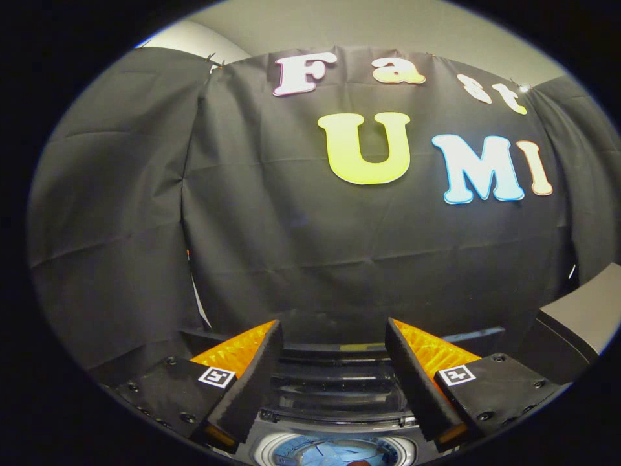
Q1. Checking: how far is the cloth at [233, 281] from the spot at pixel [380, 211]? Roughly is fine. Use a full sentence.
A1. The real-world distance between the cloth at [233, 281] and the spot at pixel [380, 211] is approximately 54 centimeters.

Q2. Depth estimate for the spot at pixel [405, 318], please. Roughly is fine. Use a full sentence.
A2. Measured from the camera, the spot at pixel [405, 318] is 64 centimeters away.

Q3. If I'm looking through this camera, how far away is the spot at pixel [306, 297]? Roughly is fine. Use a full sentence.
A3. Looking through the camera, the spot at pixel [306, 297] is about 67 centimeters away.

